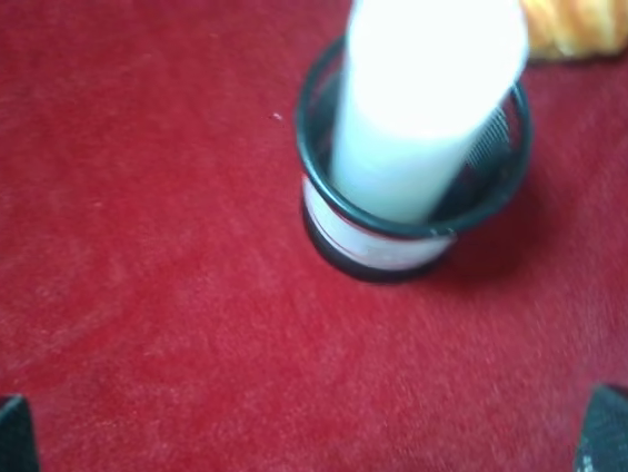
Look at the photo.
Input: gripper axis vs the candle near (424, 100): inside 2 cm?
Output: No.
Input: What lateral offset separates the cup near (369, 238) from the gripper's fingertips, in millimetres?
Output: 31 mm to the right.
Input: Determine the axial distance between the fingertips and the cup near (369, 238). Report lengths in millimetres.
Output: 148 mm.
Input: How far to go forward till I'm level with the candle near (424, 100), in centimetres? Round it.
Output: 10 cm.
